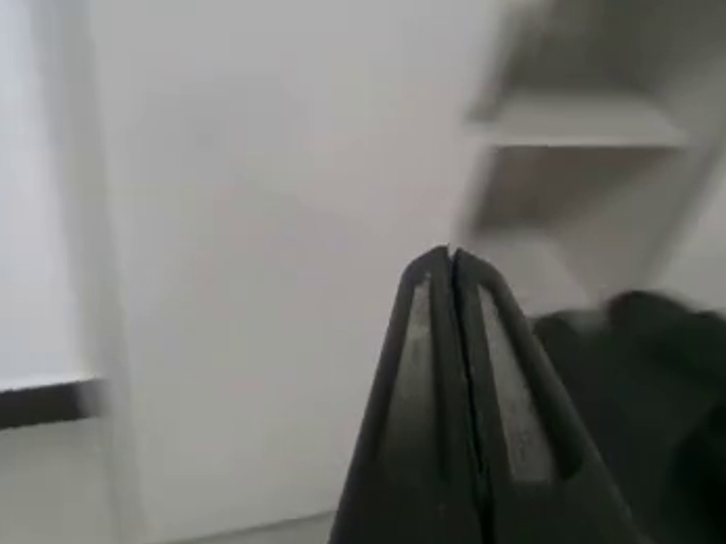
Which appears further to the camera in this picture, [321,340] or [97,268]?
[321,340]

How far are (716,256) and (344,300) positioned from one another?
384mm

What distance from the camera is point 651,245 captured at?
0.658 meters

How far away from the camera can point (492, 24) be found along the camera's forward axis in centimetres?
47.1

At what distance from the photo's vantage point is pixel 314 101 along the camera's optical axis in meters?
0.445

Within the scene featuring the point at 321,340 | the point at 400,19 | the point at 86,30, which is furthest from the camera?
the point at 321,340

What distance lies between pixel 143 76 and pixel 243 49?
0.195 ft

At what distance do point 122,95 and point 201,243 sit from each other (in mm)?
113

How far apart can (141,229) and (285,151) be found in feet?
0.345

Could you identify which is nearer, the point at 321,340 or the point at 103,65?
the point at 103,65

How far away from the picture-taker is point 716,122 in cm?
59.6

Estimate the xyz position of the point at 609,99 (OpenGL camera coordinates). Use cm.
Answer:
(22.4, 15.7, -61.4)

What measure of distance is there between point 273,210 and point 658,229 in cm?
39.1

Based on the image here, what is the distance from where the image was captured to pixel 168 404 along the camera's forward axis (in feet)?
1.755

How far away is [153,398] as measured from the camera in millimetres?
524

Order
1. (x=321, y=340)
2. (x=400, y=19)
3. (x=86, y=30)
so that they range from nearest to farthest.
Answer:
(x=86, y=30), (x=400, y=19), (x=321, y=340)

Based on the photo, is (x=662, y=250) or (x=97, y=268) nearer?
(x=97, y=268)

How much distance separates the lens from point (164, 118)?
16.05 inches

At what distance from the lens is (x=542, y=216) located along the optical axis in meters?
0.763

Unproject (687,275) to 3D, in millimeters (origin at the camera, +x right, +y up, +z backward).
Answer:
(327, -3, -670)

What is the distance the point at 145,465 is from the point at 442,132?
35.9cm

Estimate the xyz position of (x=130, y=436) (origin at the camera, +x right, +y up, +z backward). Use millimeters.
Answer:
(-184, -130, -538)

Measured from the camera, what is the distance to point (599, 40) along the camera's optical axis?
0.657 m
